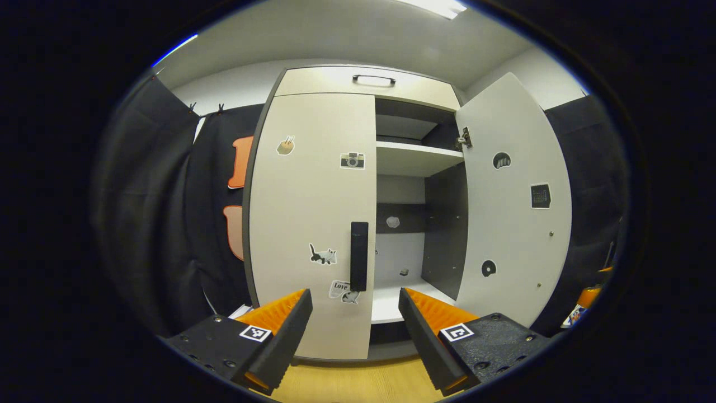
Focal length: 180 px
the surface at (495, 197) distance from viewpoint ... 27 centimetres.
the surface at (273, 197) depth (from camera) ... 31 centimetres.
the surface at (303, 95) camera distance ... 33 centimetres.
